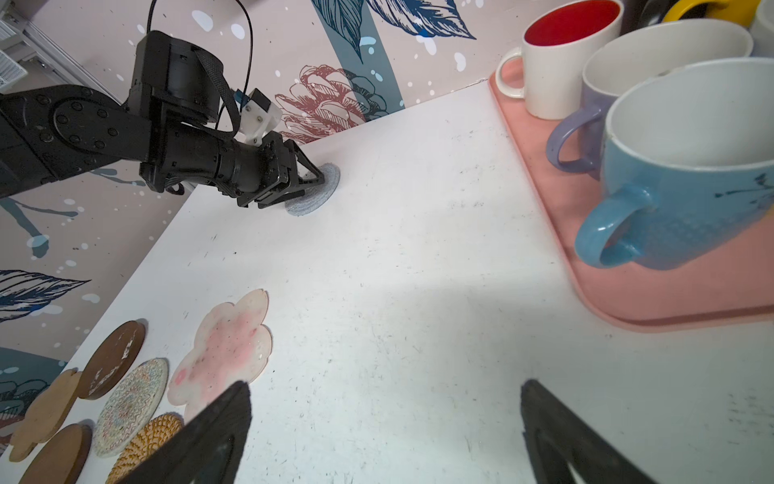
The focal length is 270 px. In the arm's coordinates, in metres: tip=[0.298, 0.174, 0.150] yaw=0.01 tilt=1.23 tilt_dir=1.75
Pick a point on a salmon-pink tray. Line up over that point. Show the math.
Salmon-pink tray: at (638, 309)
Going straight down, the gripper lands at: (467, 442)
Error right in the image ~ 0.132 m
Error up in the image ~ 0.063 m
Image right, in the arm's axes = (cos(yaw), sin(yaw)) = (cos(0.01), sin(0.01)) = (1.000, 0.010)
Image up, in the arm's axes = (-sin(yaw), cos(yaw)) = (-0.010, 1.000)
Move = error right * image right + error up * image up = 0.132 * (1.000, 0.010) + 0.063 * (-0.010, 1.000) = (0.131, 0.064) m
Goal = tip + move = (0.298, 0.174) + (0.131, 0.064) = (0.429, 0.238) m
Length of the move = sqrt(0.131**2 + 0.064**2) = 0.146 m
Lined up to begin with (within 0.02 m)? 0.146 >= 0.02, so no
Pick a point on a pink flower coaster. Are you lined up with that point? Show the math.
Pink flower coaster: at (229, 353)
Going straight down, the gripper lands at: (467, 442)
Error right in the image ~ -0.266 m
Error up in the image ~ 0.097 m
Image right, in the arm's axes = (cos(yaw), sin(yaw)) = (cos(0.01), sin(0.01)) = (1.000, 0.010)
Image up, in the arm's axes = (-sin(yaw), cos(yaw)) = (-0.010, 1.000)
Move = error right * image right + error up * image up = -0.266 * (1.000, 0.010) + 0.097 * (-0.010, 1.000) = (-0.267, 0.094) m
Goal = tip + move = (0.298, 0.174) + (-0.267, 0.094) = (0.031, 0.268) m
Length of the move = sqrt((-0.267)**2 + 0.094**2) = 0.283 m
Lined up (within 0.02 m)? 0.283 >= 0.02, so no
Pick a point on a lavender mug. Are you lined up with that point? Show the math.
Lavender mug: at (654, 49)
Going straight down, the gripper lands at: (467, 442)
Error right in the image ~ 0.210 m
Error up in the image ~ 0.218 m
Image right, in the arm's axes = (cos(yaw), sin(yaw)) = (cos(0.01), sin(0.01)) = (1.000, 0.010)
Image up, in the arm's axes = (-sin(yaw), cos(yaw)) = (-0.010, 1.000)
Move = error right * image right + error up * image up = 0.210 * (1.000, 0.010) + 0.218 * (-0.010, 1.000) = (0.208, 0.220) m
Goal = tip + move = (0.298, 0.174) + (0.208, 0.220) = (0.506, 0.394) m
Length of the move = sqrt(0.208**2 + 0.220**2) = 0.303 m
Lined up (within 0.02 m)? 0.303 >= 0.02, so no
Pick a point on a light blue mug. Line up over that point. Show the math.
Light blue mug: at (689, 126)
Going straight down, the gripper lands at: (467, 442)
Error right in the image ~ 0.183 m
Error up in the image ~ 0.134 m
Image right, in the arm's axes = (cos(yaw), sin(yaw)) = (cos(0.01), sin(0.01)) = (1.000, 0.010)
Image up, in the arm's axes = (-sin(yaw), cos(yaw)) = (-0.010, 1.000)
Move = error right * image right + error up * image up = 0.183 * (1.000, 0.010) + 0.134 * (-0.010, 1.000) = (0.182, 0.136) m
Goal = tip + move = (0.298, 0.174) + (0.182, 0.136) = (0.480, 0.310) m
Length of the move = sqrt(0.182**2 + 0.136**2) = 0.227 m
Lined up to begin with (within 0.02 m)? 0.227 >= 0.02, so no
